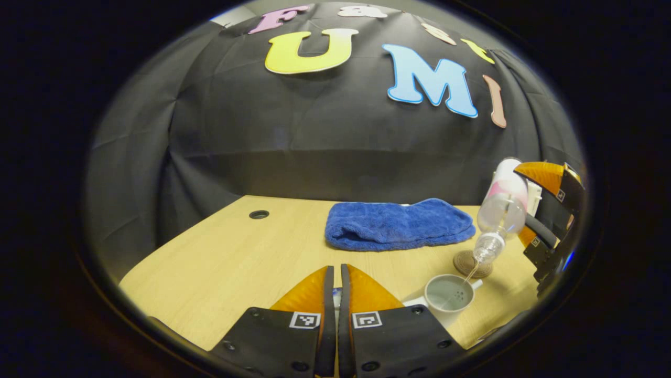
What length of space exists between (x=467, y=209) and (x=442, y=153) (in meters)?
0.267

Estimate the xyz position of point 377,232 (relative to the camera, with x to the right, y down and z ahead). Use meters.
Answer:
(0.085, 0.094, 0.333)

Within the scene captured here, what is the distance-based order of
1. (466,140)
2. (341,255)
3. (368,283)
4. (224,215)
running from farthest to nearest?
(466,140)
(224,215)
(341,255)
(368,283)

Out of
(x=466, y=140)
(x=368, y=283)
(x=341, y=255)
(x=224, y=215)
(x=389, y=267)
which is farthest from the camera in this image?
(x=466, y=140)

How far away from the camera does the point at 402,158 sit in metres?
0.521

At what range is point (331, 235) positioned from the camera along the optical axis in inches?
12.57

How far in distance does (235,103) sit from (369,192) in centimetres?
62.5

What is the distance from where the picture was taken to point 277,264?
9.94 inches

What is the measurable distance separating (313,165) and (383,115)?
303 mm

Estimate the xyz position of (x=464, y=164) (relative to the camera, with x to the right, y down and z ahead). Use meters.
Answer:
(0.498, -0.125, 0.506)

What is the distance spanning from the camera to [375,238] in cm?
31.9

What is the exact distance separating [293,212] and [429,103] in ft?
2.058

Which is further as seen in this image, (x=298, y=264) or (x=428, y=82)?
(x=428, y=82)

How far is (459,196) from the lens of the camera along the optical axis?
0.553 meters

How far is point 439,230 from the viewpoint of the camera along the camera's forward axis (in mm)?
326

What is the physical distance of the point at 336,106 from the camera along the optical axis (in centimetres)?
48.2

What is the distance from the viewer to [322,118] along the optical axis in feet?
1.625

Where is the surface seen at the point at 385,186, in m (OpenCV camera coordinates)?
(0.164, -0.027, 0.553)

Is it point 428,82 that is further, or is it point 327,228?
point 428,82

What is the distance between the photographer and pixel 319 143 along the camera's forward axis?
519 millimetres

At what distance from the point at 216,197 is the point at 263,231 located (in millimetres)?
379

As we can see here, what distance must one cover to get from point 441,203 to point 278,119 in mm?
609

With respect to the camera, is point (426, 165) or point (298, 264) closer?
point (298, 264)
